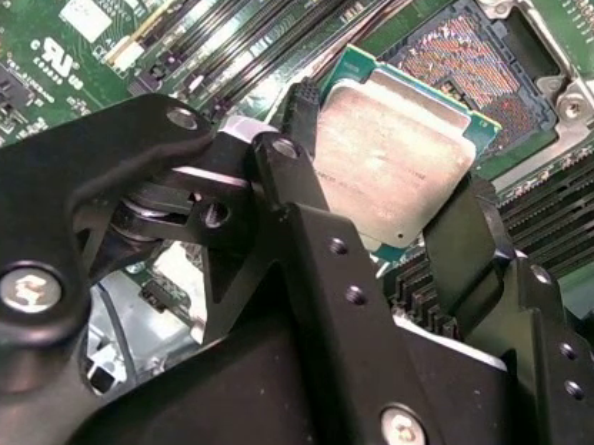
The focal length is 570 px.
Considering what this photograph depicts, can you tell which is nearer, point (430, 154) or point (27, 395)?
point (27, 395)

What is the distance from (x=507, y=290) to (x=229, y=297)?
5.6 centimetres

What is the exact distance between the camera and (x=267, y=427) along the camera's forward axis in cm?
6.7

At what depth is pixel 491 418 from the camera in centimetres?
8.4

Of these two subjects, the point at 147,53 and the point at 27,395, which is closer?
the point at 27,395

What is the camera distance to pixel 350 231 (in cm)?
9.5

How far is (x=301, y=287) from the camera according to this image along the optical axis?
3.28 inches

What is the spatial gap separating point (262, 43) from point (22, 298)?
0.128 meters

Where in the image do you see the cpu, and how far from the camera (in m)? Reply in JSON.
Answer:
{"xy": [394, 156], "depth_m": 0.145}

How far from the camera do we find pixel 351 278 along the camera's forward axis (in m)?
0.085

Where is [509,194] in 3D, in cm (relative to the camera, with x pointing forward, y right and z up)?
(19.2, 7.4, 1.0)

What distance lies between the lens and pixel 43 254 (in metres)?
0.072

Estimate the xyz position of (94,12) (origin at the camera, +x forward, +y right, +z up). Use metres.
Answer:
(0.180, -0.064, 0.067)

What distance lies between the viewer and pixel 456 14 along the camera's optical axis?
0.159 m

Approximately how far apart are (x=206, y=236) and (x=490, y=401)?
6.1 centimetres

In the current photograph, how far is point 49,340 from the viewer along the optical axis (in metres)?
0.065

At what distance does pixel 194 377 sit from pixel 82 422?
0.013 m

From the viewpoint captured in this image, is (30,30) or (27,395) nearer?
(27,395)
